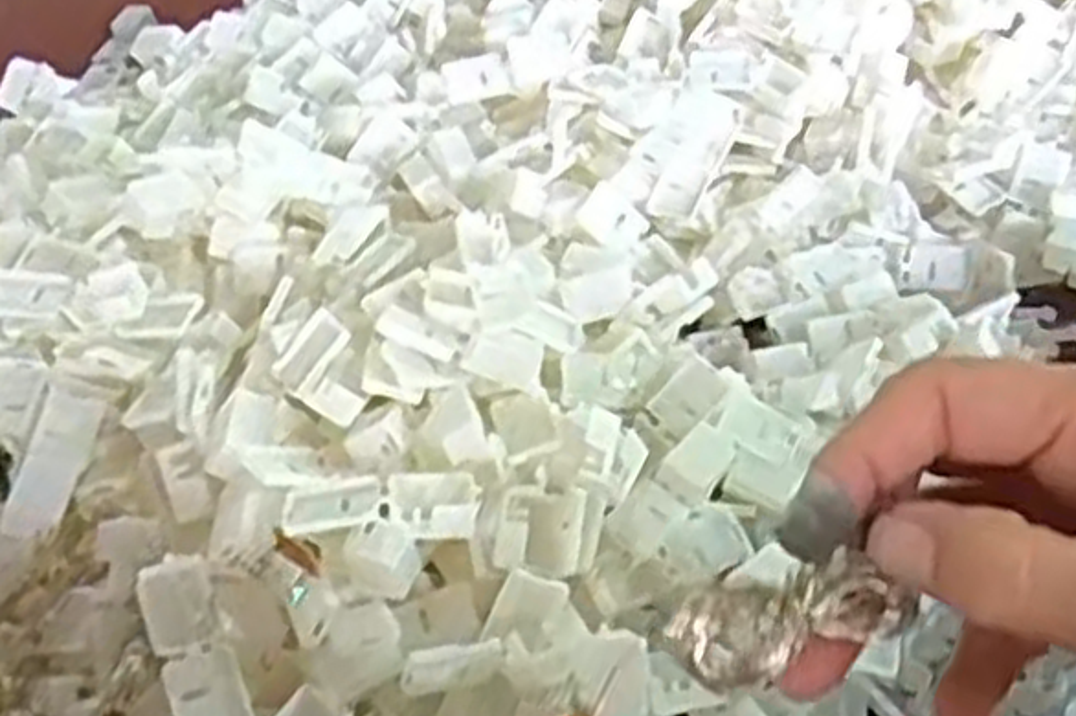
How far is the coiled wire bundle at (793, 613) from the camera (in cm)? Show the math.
Edge pixels: (661, 649), (904, 588)
True size ≈ 5.1 cm
Size in pixels = √((904 − 661)² + (649 − 588)²) = 251 px
Focal length ≈ 1250 px
Distance = focal length × true size ÷ size in pixels = 1250 × 5.1 ÷ 251 = 25.4 cm
